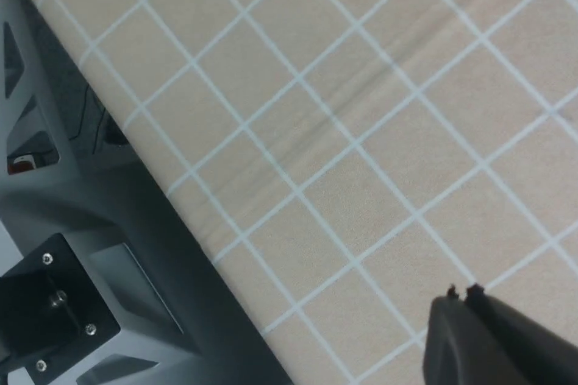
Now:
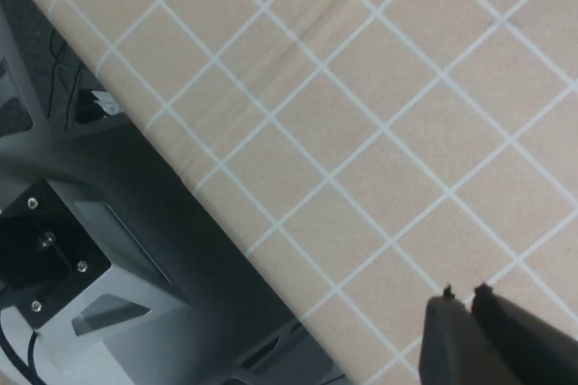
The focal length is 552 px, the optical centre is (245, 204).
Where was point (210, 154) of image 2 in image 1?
[232, 225]
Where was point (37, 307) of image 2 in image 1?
[42, 367]
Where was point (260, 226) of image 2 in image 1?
[278, 306]
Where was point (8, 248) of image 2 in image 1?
[17, 309]
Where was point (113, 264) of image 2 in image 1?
[122, 327]
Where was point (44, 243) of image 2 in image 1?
[55, 302]
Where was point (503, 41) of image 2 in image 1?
[551, 134]
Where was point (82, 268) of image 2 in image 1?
[91, 332]
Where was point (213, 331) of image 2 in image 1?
[224, 381]
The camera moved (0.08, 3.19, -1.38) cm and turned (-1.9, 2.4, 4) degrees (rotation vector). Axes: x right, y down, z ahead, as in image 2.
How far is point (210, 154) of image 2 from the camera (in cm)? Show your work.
Match in image 1: (232, 225)
Lens distortion: small
With the camera's turn undone = (232, 225) rotated by (1.9, -2.4, -4) degrees = (210, 208)
Parallax in y = 208 - 154 = 54 px
Pixels from centre = 208 - 204 = 4 px
Depth = (focal length · move down - pixels from centre · move ahead) / parallax = (552 · 3.19 - 4 · (-1.38)) / 54 = (1760.88 - (-5.52)) / 54 = 1766.4 / 54 = 32.7 cm
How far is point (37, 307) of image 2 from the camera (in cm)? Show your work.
Match in image 1: (42, 367)
Lens distortion: small
With the camera's turn undone = (42, 367) rotated by (1.9, -2.4, -4) degrees = (29, 364)
Parallax in y = 364 - 307 = 57 px
Pixels from centre = 364 - 204 = 160 px
Depth = (focal length · move down - pixels from centre · move ahead) / parallax = (552 · 3.19 - 160 · (-1.38)) / 57 = (1760.88 - (-220.8)) / 57 = 1981.68 / 57 = 34.8 cm
